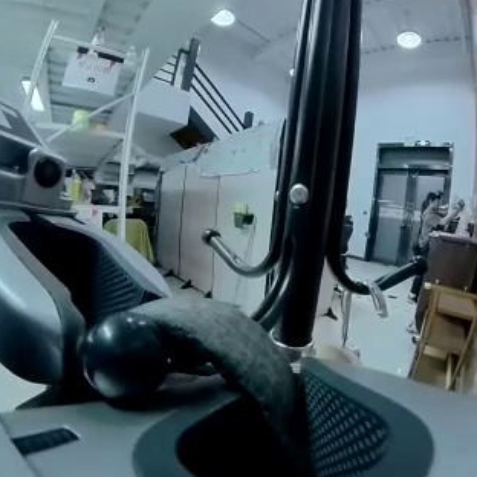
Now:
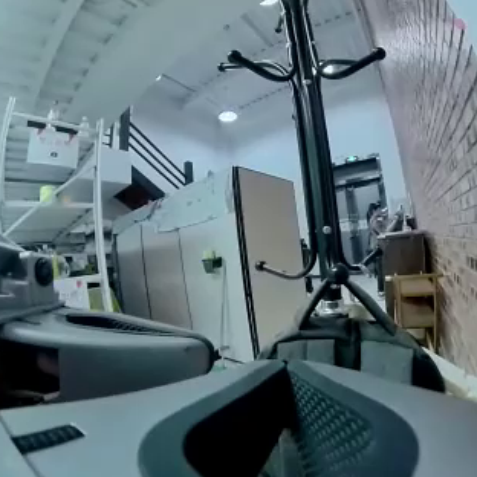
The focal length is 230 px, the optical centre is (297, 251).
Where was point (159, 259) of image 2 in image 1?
[197, 204]
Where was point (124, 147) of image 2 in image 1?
[186, 87]
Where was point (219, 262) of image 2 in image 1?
[250, 219]
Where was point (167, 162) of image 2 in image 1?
[227, 109]
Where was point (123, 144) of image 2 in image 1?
[184, 84]
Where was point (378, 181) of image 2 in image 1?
[446, 174]
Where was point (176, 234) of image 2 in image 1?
[216, 182]
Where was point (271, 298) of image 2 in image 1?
hidden
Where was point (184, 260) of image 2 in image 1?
[219, 210]
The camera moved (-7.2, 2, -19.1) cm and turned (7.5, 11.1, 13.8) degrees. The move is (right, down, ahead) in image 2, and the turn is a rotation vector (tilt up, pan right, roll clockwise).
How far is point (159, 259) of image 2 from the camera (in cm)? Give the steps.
In image 1: (197, 204)
Lens distortion: too large to triangulate
Depth by eye: about 241.5 cm
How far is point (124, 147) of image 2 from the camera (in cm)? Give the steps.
In image 1: (186, 87)
Lens distortion: too large to triangulate
Depth by eye: about 308.0 cm
